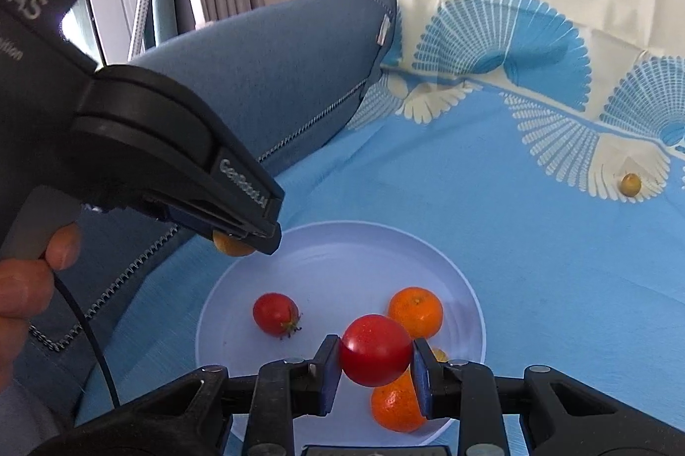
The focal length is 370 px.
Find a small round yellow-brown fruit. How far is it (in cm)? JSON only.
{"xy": [629, 184], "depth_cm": 35.0}
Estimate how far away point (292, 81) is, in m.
0.360
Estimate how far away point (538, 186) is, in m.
0.360
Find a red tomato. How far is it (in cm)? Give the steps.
Position in the image: (376, 350)
Edge pixels: (376, 315), (376, 386)
Apparent size = 386 - 315 = 71 px
Actual size ≈ 2.5 cm
Depth = focal length × actual size / apparent size = 370 × 2.5 / 71 = 13.0 cm
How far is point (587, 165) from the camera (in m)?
0.376
